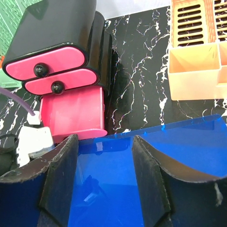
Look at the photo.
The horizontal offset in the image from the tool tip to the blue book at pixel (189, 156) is 6.0 inches to the right.
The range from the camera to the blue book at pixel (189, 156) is 13.1 inches.
